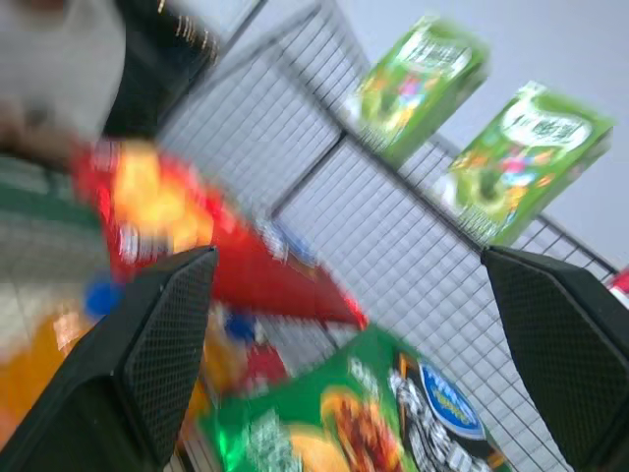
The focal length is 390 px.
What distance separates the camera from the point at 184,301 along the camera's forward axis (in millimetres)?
81

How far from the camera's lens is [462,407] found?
0.749 feet

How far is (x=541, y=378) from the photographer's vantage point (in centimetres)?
7.7

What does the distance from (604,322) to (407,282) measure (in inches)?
27.01

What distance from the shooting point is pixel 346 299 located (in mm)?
309

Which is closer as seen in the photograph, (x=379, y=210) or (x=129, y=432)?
(x=129, y=432)

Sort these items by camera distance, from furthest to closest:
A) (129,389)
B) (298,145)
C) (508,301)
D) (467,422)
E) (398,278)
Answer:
(298,145)
(398,278)
(467,422)
(508,301)
(129,389)

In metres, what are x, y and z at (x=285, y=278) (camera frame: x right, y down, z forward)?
(-0.016, 0.029, 0.252)

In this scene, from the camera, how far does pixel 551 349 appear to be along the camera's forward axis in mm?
74

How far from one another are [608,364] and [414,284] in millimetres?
684

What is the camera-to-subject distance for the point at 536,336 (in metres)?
0.080

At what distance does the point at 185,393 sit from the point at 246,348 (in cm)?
29.3

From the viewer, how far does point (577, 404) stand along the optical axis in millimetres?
67

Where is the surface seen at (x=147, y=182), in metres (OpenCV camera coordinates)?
(-0.097, -0.031, 0.230)

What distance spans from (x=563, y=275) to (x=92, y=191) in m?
0.213

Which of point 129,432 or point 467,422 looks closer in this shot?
point 129,432

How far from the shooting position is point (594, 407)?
0.209 feet

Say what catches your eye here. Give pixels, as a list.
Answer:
- green bag (364,424)
